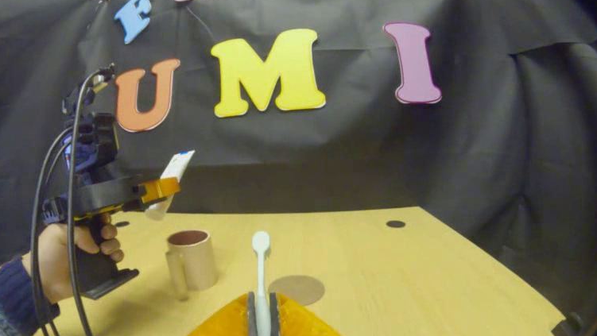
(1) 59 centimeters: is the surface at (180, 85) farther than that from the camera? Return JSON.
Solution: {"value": true}
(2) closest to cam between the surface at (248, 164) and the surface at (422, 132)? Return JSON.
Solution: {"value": "surface at (422, 132)"}
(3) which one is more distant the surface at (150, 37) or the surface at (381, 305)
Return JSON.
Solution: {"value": "surface at (150, 37)"}
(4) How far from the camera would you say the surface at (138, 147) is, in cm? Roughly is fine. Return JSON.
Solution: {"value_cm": 84}
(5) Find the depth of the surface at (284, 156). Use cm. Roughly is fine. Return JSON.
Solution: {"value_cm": 77}
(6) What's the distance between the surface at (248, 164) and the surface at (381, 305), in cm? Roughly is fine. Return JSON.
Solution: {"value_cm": 61}
